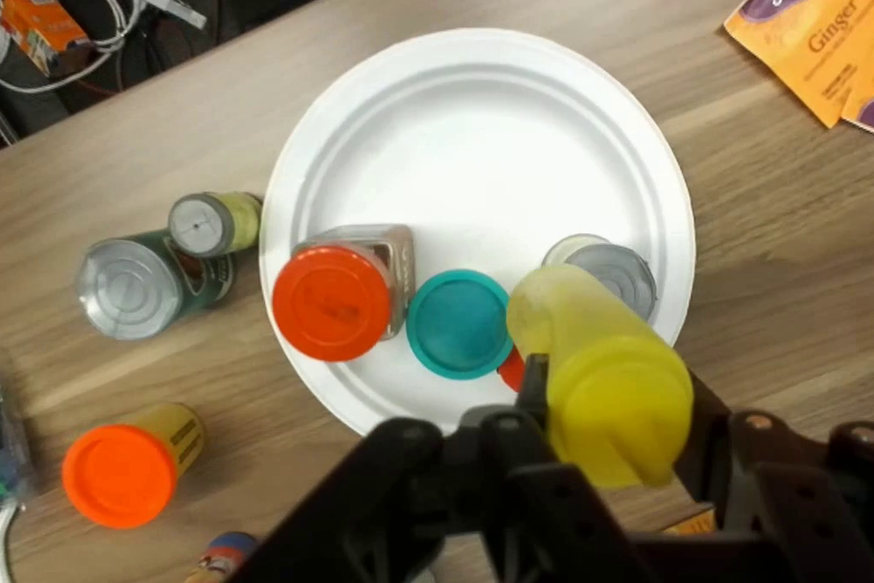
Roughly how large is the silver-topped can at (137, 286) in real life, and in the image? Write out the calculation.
Real span ≈ 7.1 cm
Endpoints: (79, 297), (234, 269)
Apparent span = √((234 − 79)² + (297 − 269)²) = 158 px
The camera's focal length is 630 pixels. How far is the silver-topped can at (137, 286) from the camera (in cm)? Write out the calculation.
Depth = focal length × real span ÷ apparent span = 630 × 7.1 ÷ 158 = 28.3 cm
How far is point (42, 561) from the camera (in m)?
0.37
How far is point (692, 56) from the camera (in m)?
0.31
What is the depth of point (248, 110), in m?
0.32
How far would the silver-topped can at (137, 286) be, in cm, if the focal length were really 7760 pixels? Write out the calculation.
Depth = focal length × real span ÷ apparent span = 7760 × 7.1 ÷ 158 = 348.7 cm
